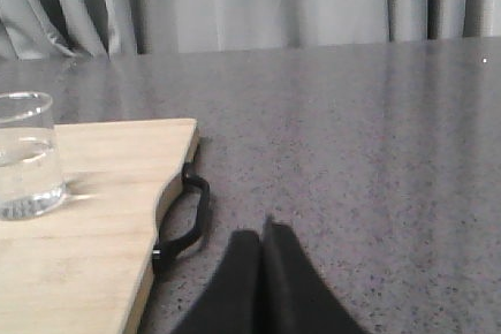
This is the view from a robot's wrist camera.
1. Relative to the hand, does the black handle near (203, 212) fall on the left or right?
To grasp the black handle near (203, 212), the jaws have to slide left.
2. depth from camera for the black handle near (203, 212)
The range from the camera to the black handle near (203, 212) is 13.1 inches.
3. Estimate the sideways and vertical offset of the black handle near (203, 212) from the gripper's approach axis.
To line the gripper up with the black handle near (203, 212) in its own frame, it should move 1.4 inches to the left and 3.9 inches down.
